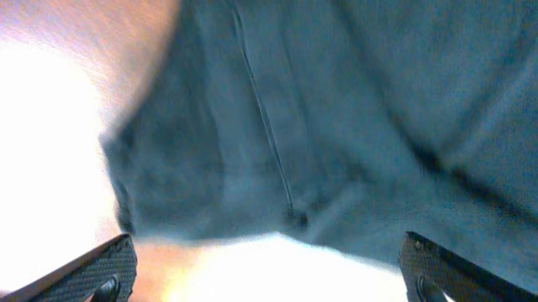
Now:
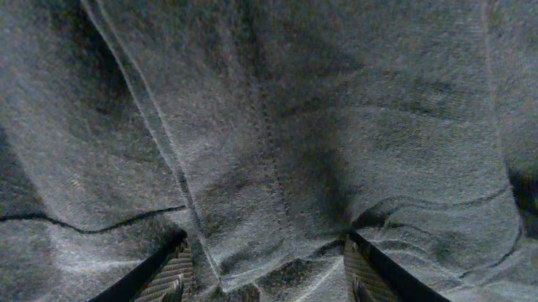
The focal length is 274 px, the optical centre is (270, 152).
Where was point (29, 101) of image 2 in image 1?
[231, 137]
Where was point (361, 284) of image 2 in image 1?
on the gripper
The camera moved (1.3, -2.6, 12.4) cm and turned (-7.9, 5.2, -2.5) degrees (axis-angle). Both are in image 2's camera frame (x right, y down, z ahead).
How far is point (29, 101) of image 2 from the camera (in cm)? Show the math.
In image 1: (231, 137)
Lens distortion: small
Without the rotation = (231, 137) rotated by (7.9, -5.2, 2.5) degrees = (206, 96)
Parallax in x = 206 - 29 = 177 px
Pixels from centre = 206 - 270 = -64 px
Depth = (focal length × move right - pixels from centre × move ahead) / parallax = (274 × 1.3 - (-64) × 12.4) / 177 = (356.2 - (-793.6)) / 177 = 1149.8 / 177 = 6.5 cm
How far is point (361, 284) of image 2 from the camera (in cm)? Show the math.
In image 1: it moves with the camera, so can't triangulate
Estimated depth ≈ 8.0 cm
